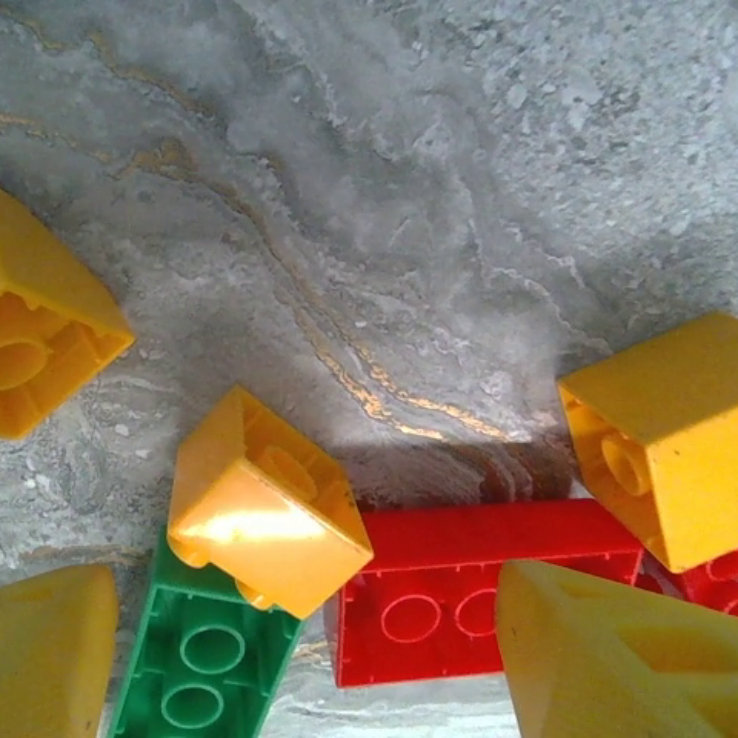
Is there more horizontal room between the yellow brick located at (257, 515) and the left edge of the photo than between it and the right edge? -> no
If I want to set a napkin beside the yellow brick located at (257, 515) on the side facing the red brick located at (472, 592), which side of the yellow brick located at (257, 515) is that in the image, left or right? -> right
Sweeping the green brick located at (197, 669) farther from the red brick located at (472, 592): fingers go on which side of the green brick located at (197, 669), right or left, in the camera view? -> right
